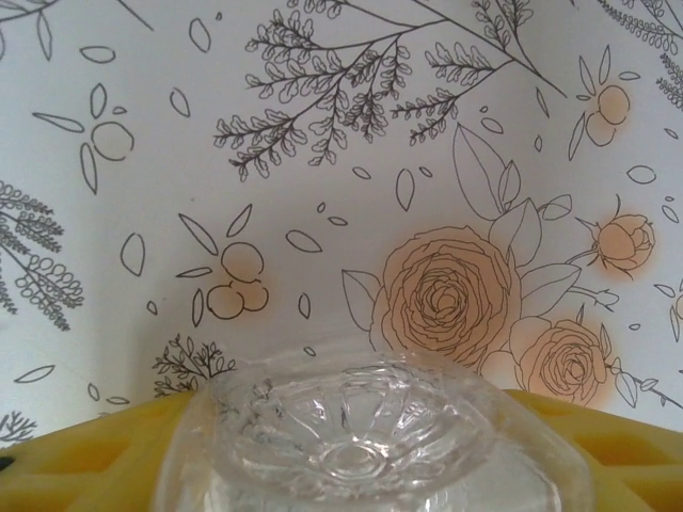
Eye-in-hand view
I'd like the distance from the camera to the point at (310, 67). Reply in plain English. Looking through the camera, the point at (310, 67) is about 0.095 m away.
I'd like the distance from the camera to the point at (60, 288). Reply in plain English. Looking through the camera, the point at (60, 288) is about 0.086 m away.
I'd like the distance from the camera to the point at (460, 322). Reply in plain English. Looking through the camera, the point at (460, 322) is about 0.107 m away.
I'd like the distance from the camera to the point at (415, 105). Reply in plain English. Looking through the camera, the point at (415, 105) is about 0.101 m away.
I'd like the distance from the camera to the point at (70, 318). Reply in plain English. Looking through the camera, the point at (70, 318) is about 0.087 m away.
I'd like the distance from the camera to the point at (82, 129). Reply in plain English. Looking through the camera, the point at (82, 129) is about 0.085 m away.
